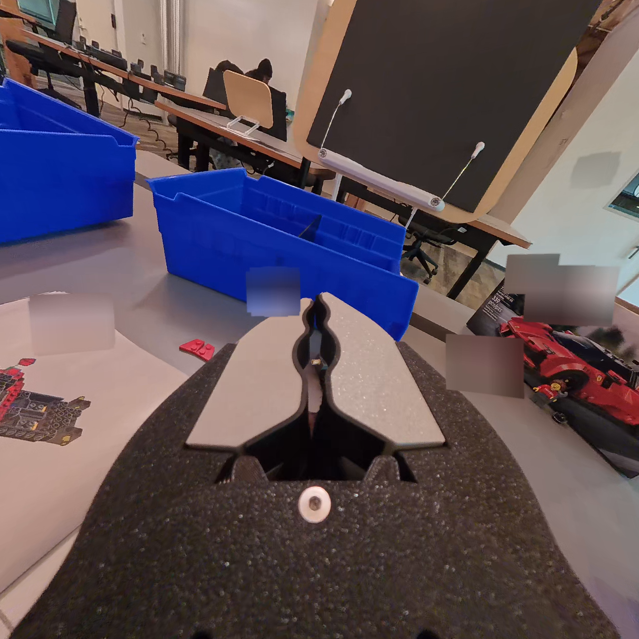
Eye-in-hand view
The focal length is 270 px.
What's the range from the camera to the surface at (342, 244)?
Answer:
0.45 meters
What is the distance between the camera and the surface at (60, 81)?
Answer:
3.60 meters
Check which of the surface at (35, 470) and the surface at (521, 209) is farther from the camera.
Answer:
The surface at (521, 209)
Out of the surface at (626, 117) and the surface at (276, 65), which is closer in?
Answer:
The surface at (626, 117)
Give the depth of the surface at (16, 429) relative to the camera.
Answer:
0.15 meters
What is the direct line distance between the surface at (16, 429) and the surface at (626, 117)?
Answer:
5.12 meters
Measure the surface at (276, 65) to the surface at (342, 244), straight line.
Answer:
5.13 meters
